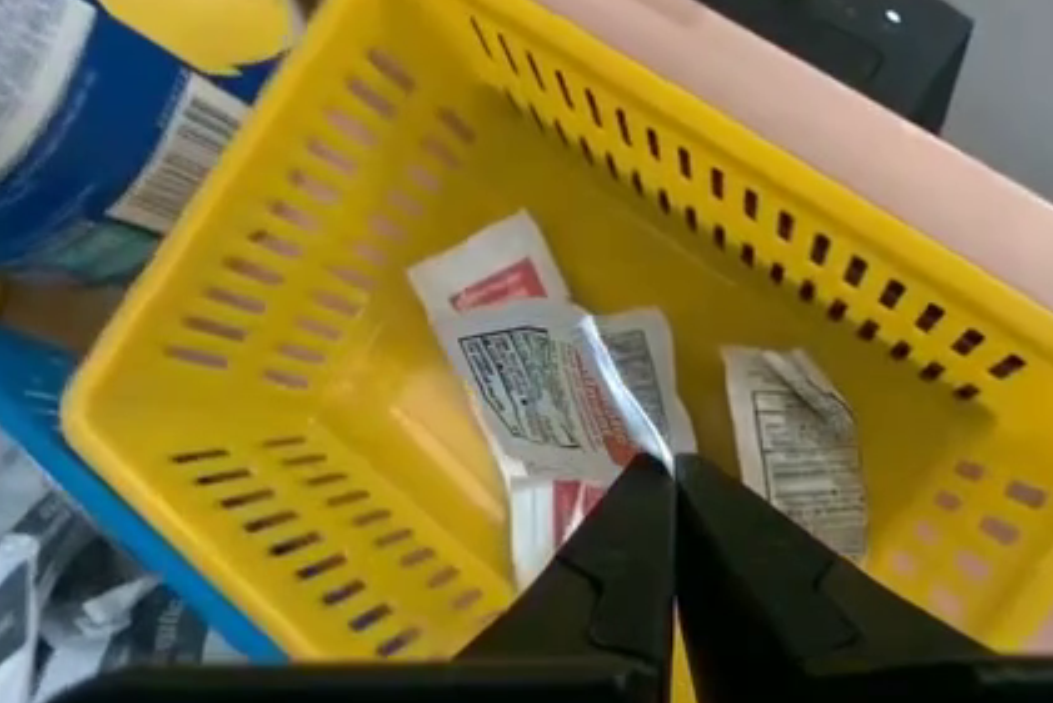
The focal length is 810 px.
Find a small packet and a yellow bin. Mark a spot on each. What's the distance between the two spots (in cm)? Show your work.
Small packet: at (796, 431), depth ≈ 15.9 cm
Yellow bin: at (268, 416), depth ≈ 18.4 cm
Gap across the image ≈ 11.4 cm
Depth gap = 18.4 − 15.9 = 2.5 cm
Total distance = √(gap across the image² + depth gap²) = √(11.4² + 2.5²) = 11.7 cm
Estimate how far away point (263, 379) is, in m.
0.181
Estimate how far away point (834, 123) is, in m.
0.178
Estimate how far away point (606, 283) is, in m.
0.181
